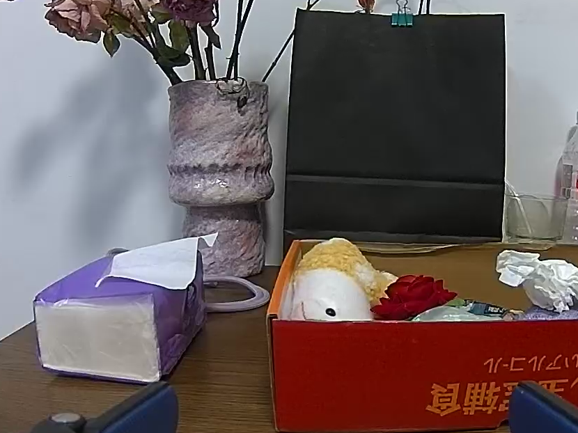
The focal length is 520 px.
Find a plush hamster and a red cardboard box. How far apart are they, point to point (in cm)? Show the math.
Plush hamster: at (333, 285), depth ~ 35.4 cm
Red cardboard box: at (341, 376), depth ~ 27.7 cm
Offset across the image ~ 4.6 cm
Depth offset = 35.4 - 27.7 = 7.7 cm
Total distance = sqrt(offset across the image**2 + depth offset**2) = sqrt(4.6**2 + 7.7**2) = 9.0 cm
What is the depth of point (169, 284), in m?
0.34
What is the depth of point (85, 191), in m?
0.73
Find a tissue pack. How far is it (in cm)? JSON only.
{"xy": [117, 329], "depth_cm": 33.0}
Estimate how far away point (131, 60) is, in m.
0.68
